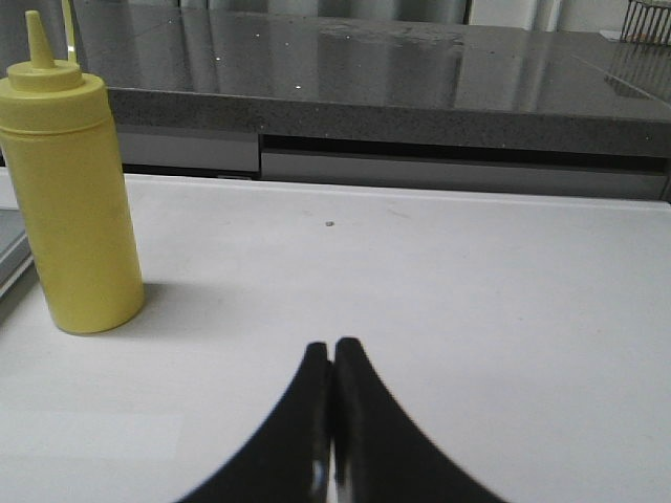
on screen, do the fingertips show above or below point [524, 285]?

below

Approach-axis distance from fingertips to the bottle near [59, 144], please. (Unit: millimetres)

189 mm

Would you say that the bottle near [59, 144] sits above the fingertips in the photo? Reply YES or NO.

YES

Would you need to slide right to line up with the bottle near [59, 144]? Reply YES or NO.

NO

